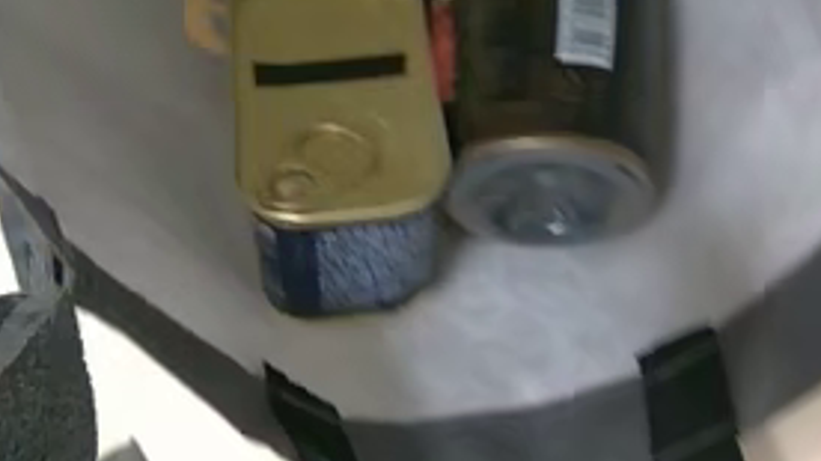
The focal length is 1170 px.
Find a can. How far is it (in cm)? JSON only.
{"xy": [340, 111], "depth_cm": 32.4}
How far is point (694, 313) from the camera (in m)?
0.326
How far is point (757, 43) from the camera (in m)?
0.323
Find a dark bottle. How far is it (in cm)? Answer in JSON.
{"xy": [557, 4], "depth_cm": 32.0}
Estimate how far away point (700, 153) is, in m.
0.335
